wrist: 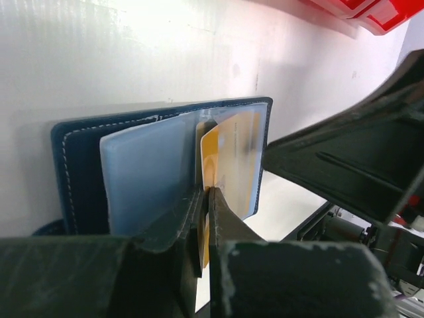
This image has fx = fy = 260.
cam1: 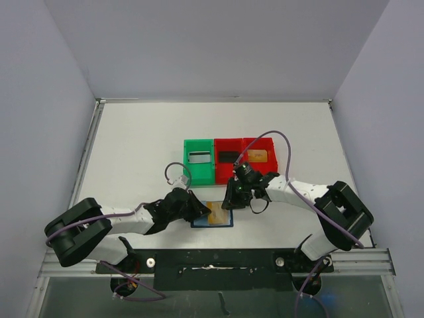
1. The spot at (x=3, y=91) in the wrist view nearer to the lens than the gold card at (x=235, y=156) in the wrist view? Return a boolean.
true
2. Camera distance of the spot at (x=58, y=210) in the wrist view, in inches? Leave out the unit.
4.2
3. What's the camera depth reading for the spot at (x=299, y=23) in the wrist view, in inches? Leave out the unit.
8.1
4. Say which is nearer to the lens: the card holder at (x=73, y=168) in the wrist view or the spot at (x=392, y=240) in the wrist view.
card holder at (x=73, y=168) in the wrist view
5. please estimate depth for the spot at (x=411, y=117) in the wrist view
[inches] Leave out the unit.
5.3
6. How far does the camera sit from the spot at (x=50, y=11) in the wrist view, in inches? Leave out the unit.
3.4
